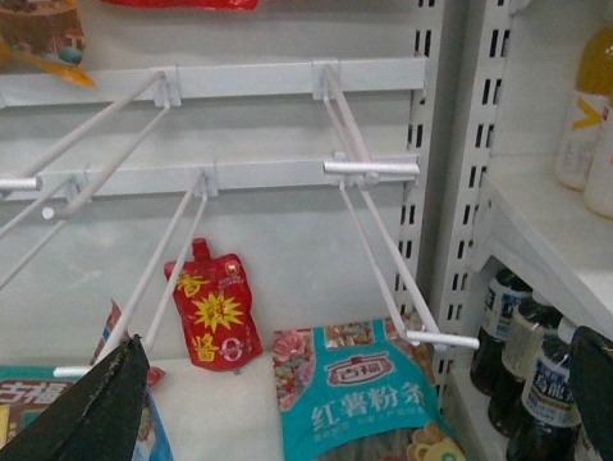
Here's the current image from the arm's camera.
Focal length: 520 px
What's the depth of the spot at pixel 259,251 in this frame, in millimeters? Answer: Looks like 615 mm.
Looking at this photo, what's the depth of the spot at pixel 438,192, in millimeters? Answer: 641 mm, roughly.
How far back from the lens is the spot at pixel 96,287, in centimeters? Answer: Depth: 61.4 cm.
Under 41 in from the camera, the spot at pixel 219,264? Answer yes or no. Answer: yes
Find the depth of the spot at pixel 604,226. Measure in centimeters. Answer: Its depth is about 47.8 cm.
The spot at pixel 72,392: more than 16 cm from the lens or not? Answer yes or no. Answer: no
